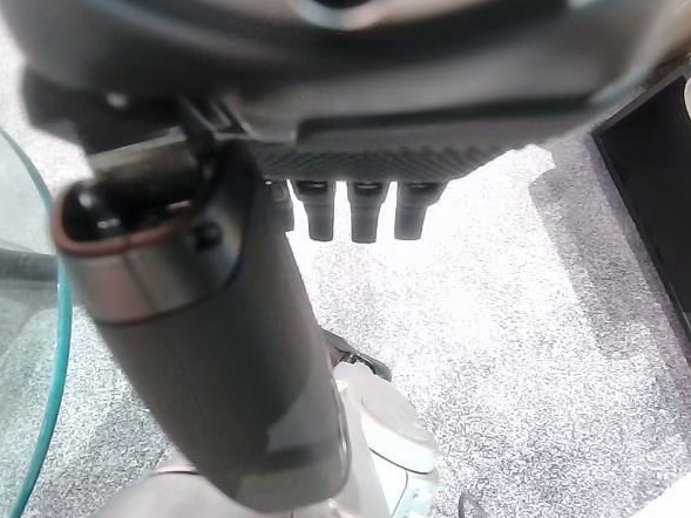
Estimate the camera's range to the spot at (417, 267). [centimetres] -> 59.1 centimetres.
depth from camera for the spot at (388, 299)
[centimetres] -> 58.3 centimetres.
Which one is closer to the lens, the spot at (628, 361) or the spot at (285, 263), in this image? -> The spot at (285, 263).
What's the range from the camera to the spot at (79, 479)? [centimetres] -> 52.9 centimetres.
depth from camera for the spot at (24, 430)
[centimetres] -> 53.7 centimetres.
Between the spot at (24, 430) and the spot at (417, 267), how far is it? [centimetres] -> 68.4 centimetres.
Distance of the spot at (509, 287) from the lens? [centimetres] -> 58.9 centimetres.
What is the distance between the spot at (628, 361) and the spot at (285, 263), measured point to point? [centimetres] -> 71.1 centimetres.
